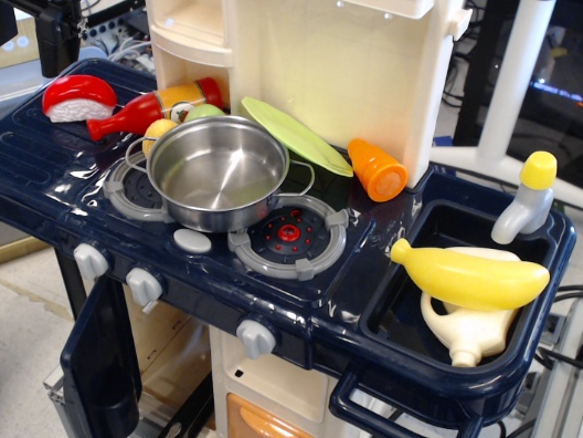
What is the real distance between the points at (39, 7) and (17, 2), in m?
0.02
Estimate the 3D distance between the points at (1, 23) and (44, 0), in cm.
5.7
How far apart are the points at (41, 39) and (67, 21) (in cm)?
2.3
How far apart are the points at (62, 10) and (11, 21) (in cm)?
7.9
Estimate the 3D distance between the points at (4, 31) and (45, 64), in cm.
5.5
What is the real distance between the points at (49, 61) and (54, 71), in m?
0.008
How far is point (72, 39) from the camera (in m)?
0.45
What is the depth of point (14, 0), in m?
0.43
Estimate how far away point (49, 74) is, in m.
0.45
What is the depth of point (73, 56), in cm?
46.1
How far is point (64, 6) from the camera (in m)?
0.42
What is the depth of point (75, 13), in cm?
41.6
